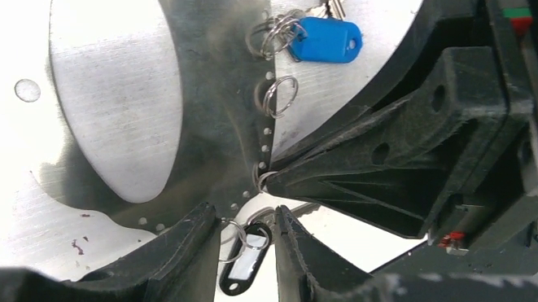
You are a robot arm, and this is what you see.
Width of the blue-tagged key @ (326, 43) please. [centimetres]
The blue-tagged key @ (326, 43): about 2.2 centimetres.
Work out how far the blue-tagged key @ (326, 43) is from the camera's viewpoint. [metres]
Somewhere near 0.188 metres.
